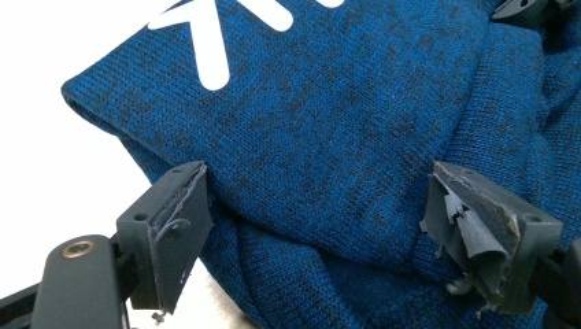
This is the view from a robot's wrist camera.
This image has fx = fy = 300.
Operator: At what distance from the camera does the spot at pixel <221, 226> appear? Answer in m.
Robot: 0.10 m.
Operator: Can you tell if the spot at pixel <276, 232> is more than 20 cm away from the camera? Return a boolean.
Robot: False
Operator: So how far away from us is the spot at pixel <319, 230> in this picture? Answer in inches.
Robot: Roughly 4 in from the viewpoint.
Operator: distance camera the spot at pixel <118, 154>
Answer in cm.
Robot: About 14 cm.
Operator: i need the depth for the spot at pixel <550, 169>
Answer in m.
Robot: 0.12 m or so.
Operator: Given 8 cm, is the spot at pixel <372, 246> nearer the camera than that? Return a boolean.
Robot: False
